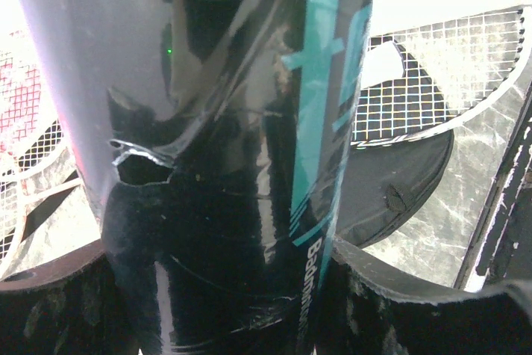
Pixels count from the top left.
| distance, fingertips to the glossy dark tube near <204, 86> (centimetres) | 10.3 |
